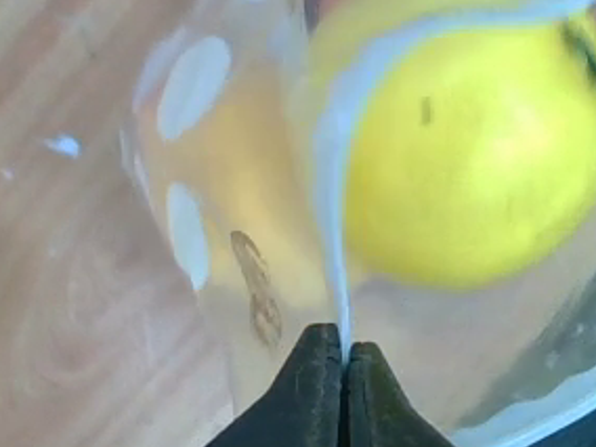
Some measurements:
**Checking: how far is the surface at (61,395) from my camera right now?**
38.1 centimeters.

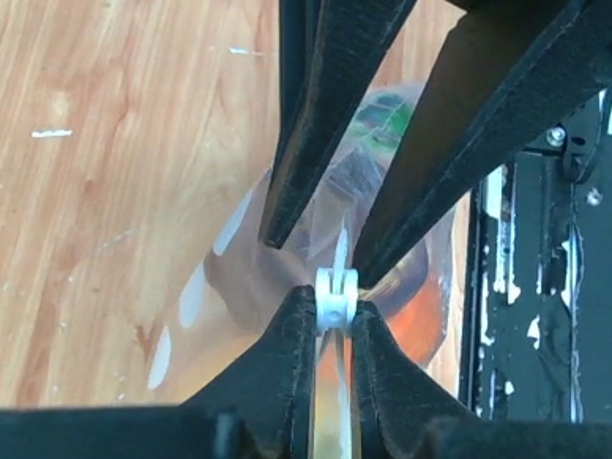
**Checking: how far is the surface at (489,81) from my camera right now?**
11.8 centimeters.

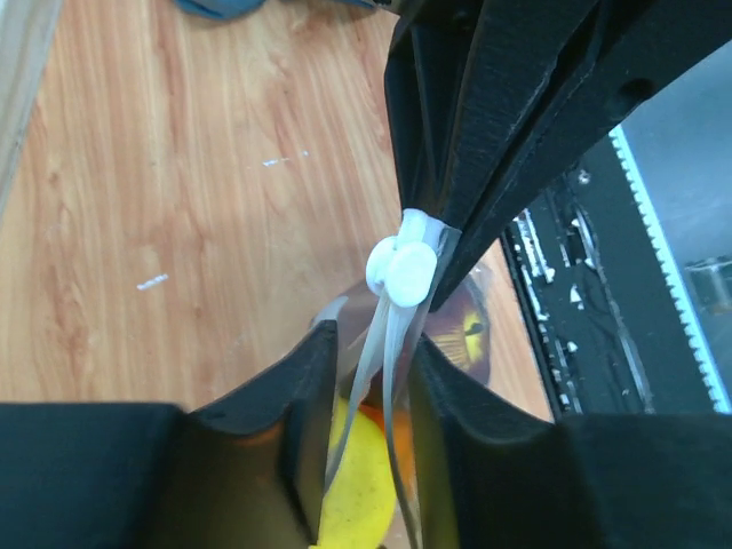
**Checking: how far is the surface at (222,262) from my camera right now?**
37.7 centimeters.

